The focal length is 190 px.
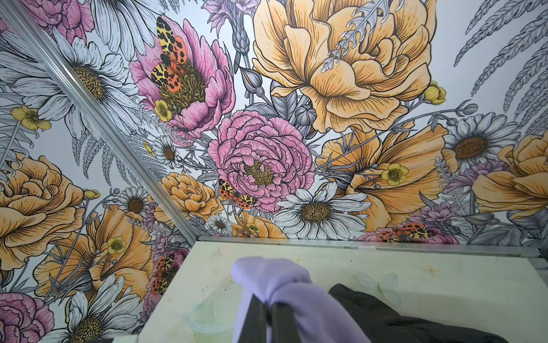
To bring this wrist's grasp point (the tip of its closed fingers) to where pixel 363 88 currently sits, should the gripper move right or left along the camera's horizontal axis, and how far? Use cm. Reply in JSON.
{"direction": "right", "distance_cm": 20.0}

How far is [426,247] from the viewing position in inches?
22.77

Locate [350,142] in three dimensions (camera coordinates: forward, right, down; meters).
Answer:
(0.477, 0.205, -0.091)

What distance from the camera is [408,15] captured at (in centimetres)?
32.2

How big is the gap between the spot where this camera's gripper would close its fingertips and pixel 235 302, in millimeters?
646

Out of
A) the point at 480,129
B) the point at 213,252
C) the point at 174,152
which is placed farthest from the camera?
the point at 213,252

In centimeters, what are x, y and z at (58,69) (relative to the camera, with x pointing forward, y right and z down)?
(56.6, -61.6, -31.1)

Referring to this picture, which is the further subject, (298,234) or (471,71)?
(298,234)

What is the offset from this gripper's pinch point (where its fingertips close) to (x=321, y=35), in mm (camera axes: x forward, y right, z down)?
(277, 103, -316)

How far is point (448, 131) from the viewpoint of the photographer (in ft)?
1.317

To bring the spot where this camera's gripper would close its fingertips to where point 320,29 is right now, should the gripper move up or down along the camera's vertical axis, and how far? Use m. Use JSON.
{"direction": "up", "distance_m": 0.323}

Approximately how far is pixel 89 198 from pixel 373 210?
90.1cm

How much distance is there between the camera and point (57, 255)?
548mm

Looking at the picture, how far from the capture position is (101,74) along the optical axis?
569mm

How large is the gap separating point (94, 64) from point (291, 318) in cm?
79.3

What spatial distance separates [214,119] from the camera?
1.822 ft

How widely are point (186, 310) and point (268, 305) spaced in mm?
771

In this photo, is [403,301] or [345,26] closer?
[345,26]

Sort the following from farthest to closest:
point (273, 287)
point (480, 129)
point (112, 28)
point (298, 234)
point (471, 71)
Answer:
point (298, 234) > point (112, 28) > point (480, 129) > point (471, 71) > point (273, 287)

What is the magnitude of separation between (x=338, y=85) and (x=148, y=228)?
2.742 feet

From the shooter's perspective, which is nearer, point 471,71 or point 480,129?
point 471,71

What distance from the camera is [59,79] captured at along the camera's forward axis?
0.569m

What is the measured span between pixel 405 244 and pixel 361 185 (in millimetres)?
255

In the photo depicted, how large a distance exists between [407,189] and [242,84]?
19.56 inches

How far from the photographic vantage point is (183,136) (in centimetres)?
62.6

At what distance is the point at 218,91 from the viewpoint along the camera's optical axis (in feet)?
1.642

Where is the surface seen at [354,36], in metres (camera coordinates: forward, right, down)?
(0.358, 0.160, -0.253)
